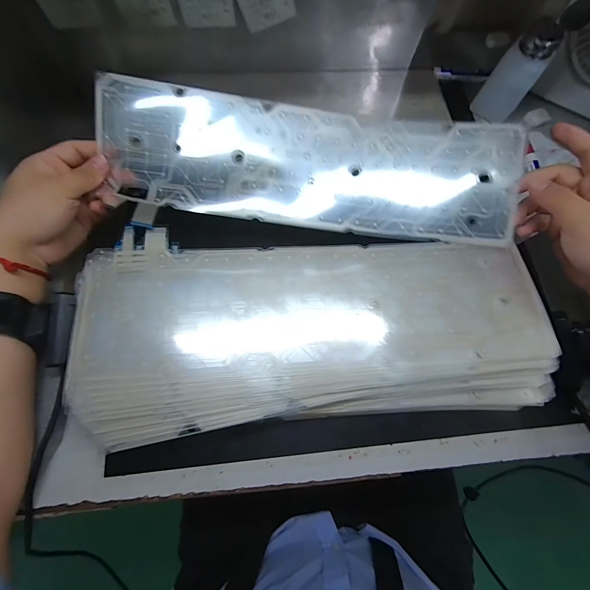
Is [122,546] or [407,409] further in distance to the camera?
[122,546]

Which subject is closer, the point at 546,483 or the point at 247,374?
the point at 247,374

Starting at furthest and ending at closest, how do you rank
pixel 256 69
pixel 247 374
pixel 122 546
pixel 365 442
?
pixel 122 546 > pixel 256 69 > pixel 365 442 > pixel 247 374

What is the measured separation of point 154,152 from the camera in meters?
0.317

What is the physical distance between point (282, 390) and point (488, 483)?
50.8 cm

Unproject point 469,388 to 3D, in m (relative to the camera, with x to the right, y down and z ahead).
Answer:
(0.167, 0.090, 0.285)

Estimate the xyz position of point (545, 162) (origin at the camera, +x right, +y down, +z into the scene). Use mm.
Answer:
(333, -176, 399)

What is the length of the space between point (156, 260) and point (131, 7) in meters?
0.297

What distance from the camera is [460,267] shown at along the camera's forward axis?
1.002ft

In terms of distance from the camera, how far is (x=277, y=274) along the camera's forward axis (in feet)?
0.958

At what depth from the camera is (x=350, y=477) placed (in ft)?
0.921

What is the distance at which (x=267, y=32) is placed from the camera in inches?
14.58

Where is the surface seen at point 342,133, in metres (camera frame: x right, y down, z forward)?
(0.051, -0.170, 0.317)

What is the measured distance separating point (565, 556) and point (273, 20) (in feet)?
2.791

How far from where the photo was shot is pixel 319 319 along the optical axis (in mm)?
279

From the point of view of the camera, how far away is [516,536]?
49.2cm

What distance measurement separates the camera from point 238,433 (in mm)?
289

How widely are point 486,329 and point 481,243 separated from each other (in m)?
0.088

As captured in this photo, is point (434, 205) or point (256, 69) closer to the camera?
point (434, 205)

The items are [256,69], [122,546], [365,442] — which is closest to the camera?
[365,442]

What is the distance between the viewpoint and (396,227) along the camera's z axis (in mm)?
319

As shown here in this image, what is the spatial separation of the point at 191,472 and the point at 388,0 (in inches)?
21.93

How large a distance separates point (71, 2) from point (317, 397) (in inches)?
19.44
